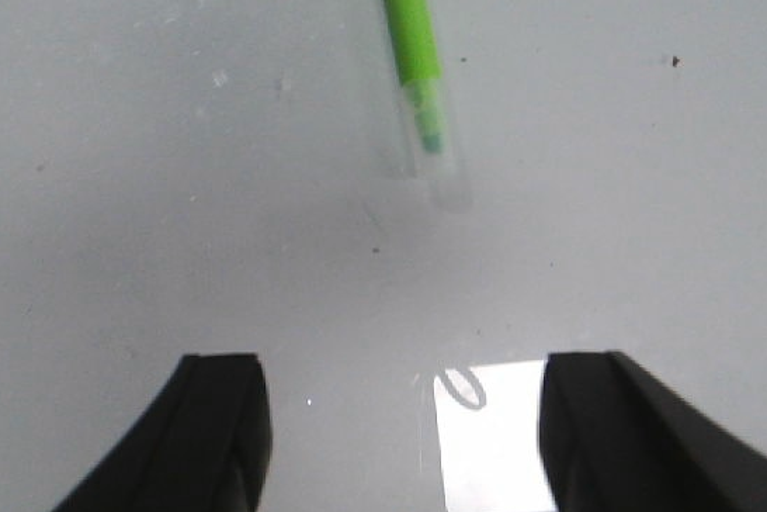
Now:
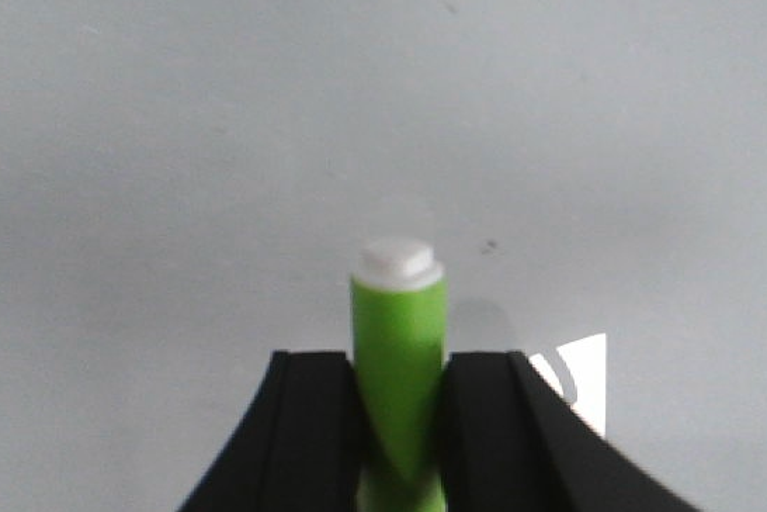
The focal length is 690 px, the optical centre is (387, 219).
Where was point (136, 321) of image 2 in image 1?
out of view
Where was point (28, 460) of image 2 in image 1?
[142, 16]
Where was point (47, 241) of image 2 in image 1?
out of view
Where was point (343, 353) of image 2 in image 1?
on the gripper
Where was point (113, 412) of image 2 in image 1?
out of view
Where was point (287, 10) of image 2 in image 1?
out of view
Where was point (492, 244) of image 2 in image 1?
out of view
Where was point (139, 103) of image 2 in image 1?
out of view
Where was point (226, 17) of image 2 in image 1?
out of view
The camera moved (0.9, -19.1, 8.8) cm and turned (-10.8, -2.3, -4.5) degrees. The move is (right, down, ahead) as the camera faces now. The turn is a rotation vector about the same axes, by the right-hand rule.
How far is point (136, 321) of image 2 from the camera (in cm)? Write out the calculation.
Same point in image 1: out of view, so can't triangulate
Estimated depth ≈ 15.8 cm
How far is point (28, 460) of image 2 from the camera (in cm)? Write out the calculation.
Same point in image 1: (142, 16)
Lens distortion: small
Without the rotation = (142, 16) rotated by (10.8, 2.3, 4.5) degrees = (178, -151)
Disparity in y = -151 - 460 = -611 px
Pixels from centre = -151 - 219 = -370 px
Depth = (focal length * move down - pixels from centre * move ahead) / disparity = (690 * (-19.1) - (-370) * 8.8) / (-611) = (-13179 - (-3256)) / (-611) = -9923 / (-611) = 16.2 cm
